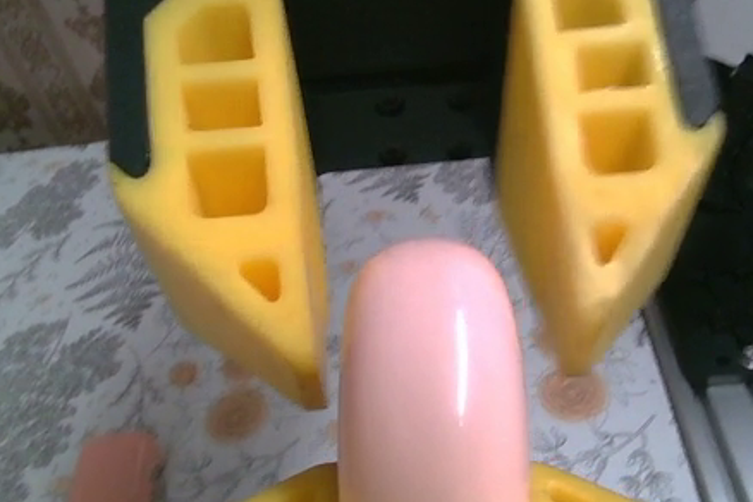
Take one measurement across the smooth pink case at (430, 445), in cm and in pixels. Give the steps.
True span ≈ 1.9 cm
Edge pixels: (339, 445), (528, 445)
Span in pixels = 528 − 339 = 189 px
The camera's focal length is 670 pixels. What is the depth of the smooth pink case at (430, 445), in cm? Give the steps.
Depth = focal length × true span ÷ span in pixels = 670 × 1.9 ÷ 189 = 6.7 cm
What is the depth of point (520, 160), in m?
0.116
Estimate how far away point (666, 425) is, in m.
0.365
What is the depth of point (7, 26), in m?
0.669
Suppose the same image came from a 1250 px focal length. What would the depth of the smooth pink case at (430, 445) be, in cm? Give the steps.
Depth = focal length × true span ÷ span in pixels = 1250 × 1.9 ÷ 189 = 12.6 cm
